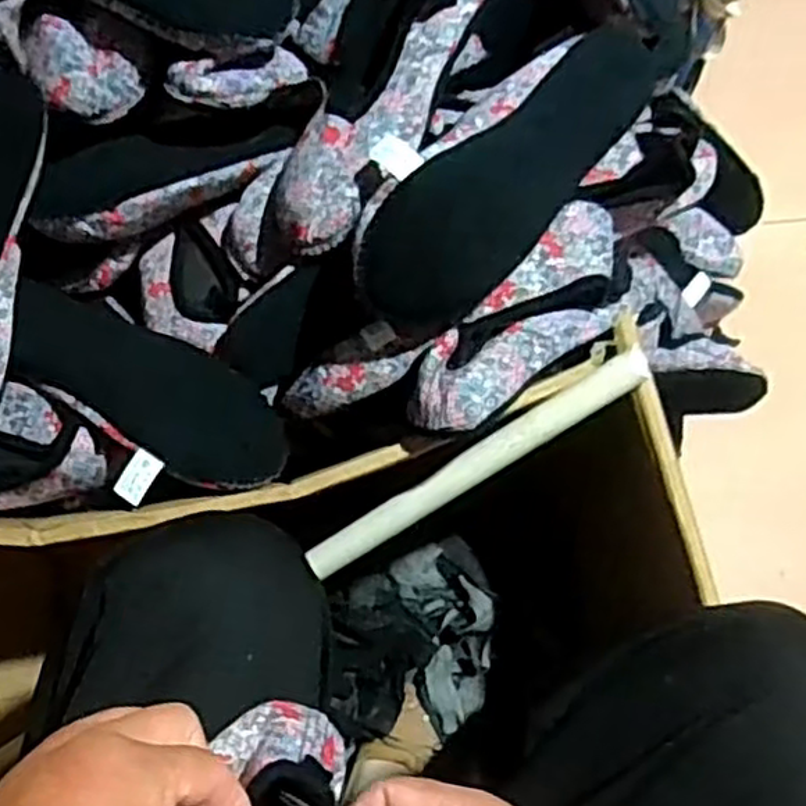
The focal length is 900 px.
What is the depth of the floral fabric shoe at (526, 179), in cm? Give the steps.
Opposite edges: (641, 37), (372, 308)
Actual size across the line of sight ≈ 25.7 cm
Size in pixels = √((641 − 372)² + (308 − 37)²) = 382 px
Depth = focal length × actual size ÷ size in pixels = 900 × 25.7 ÷ 382 = 60.5 cm
